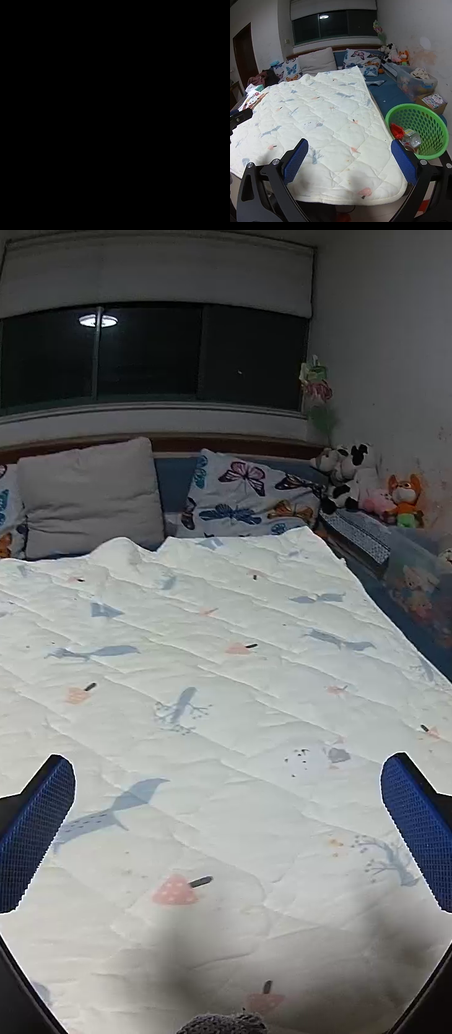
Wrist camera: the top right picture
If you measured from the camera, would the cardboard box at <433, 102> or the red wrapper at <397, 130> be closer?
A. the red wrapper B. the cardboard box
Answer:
A
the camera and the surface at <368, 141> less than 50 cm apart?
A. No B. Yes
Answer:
B
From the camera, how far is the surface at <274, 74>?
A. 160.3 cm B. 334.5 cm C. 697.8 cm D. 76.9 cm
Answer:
A
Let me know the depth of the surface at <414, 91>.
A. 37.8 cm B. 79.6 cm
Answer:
B
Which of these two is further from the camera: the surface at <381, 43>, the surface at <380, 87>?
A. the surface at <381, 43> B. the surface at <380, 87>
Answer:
A
